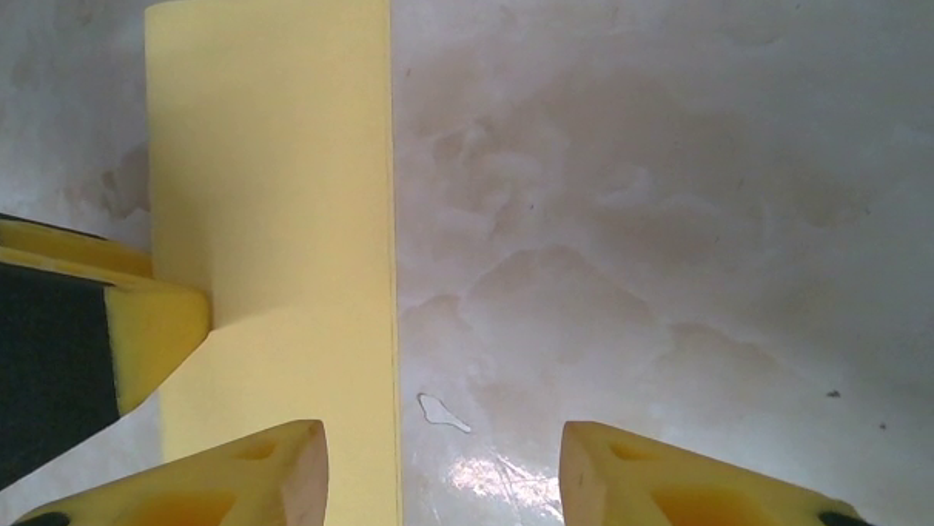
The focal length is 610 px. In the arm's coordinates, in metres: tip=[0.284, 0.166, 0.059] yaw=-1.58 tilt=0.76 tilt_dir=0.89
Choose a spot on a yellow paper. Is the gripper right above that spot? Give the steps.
Yellow paper: pixel (272, 119)
Going straight down, the gripper lands at: (578, 380)
Offset right in the picture: about -0.100 m
Offset up in the picture: about 0.067 m
Picture right, in the arm's axes = (cos(yaw), sin(yaw)) = (cos(-1.58), sin(-1.58)) = (-0.009, -1.000)
Picture up, in the arm's axes = (-sin(yaw), cos(yaw)) = (1.000, -0.009)
Move = offset right * picture right + offset up * picture up = -0.100 * (-0.009, -1.000) + 0.067 * (1.000, -0.009) = (0.068, 0.099) m
Target = tip + move = (0.284, 0.166) + (0.068, 0.099) = (0.352, 0.265) m
Length of the move = sqrt(0.068^2 + 0.099^2) = 0.120 m
Lined up (within 0.02 m)? 0.120 >= 0.02, so no
